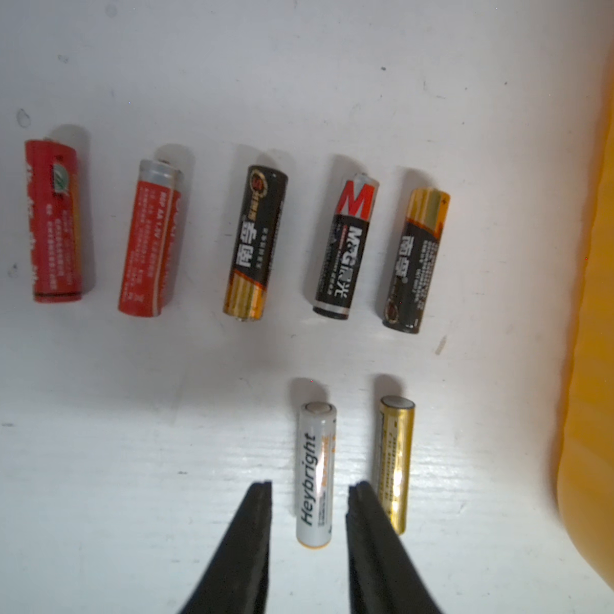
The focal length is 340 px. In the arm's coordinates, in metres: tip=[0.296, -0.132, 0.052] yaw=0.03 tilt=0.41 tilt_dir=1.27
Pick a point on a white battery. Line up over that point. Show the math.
White battery: at (319, 414)
Going straight down, the gripper lands at: (301, 443)
Offset right in the picture ~ 0.006 m
Offset up in the picture ~ 0.010 m
Picture right, in the arm's axes = (cos(yaw), sin(yaw)) = (cos(0.03), sin(0.03)) = (1.000, 0.030)
Picture up, in the arm's axes = (-sin(yaw), cos(yaw)) = (-0.030, 1.000)
Move = offset right * picture right + offset up * picture up = 0.006 * (1.000, 0.030) + 0.010 * (-0.030, 1.000) = (0.006, 0.010) m
Goal = tip + move = (0.296, -0.132) + (0.006, 0.010) = (0.302, -0.122) m
Distance to move = sqrt(0.006**2 + 0.010**2) = 0.012 m
Already lined up (within 0.02 m)? 0.012 < 0.02, so yes
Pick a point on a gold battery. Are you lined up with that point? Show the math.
Gold battery: at (397, 410)
Going straight down, the gripper lands at: (301, 443)
Offset right in the picture ~ 0.035 m
Offset up in the picture ~ 0.010 m
Picture right, in the arm's axes = (cos(yaw), sin(yaw)) = (cos(0.03), sin(0.03)) = (1.000, 0.030)
Picture up, in the arm's axes = (-sin(yaw), cos(yaw)) = (-0.030, 1.000)
Move = offset right * picture right + offset up * picture up = 0.035 * (1.000, 0.030) + 0.010 * (-0.030, 1.000) = (0.035, 0.011) m
Goal = tip + move = (0.296, -0.132) + (0.035, 0.011) = (0.331, -0.121) m
Distance to move = sqrt(0.035**2 + 0.011**2) = 0.037 m
Lined up (within 0.02 m)? 0.037 >= 0.02, so no
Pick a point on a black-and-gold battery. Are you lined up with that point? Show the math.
Black-and-gold battery: at (264, 195)
Going straight down, the gripper lands at: (301, 443)
Offset right in the picture ~ -0.013 m
Offset up in the picture ~ 0.081 m
Picture right, in the arm's axes = (cos(yaw), sin(yaw)) = (cos(0.03), sin(0.03)) = (1.000, 0.030)
Picture up, in the arm's axes = (-sin(yaw), cos(yaw)) = (-0.030, 1.000)
Move = offset right * picture right + offset up * picture up = -0.013 * (1.000, 0.030) + 0.081 * (-0.030, 1.000) = (-0.015, 0.081) m
Goal = tip + move = (0.296, -0.132) + (-0.015, 0.081) = (0.281, -0.051) m
Distance to move = sqrt((-0.015)**2 + 0.081**2) = 0.082 m
Lined up (within 0.02 m)? 0.082 >= 0.02, so no
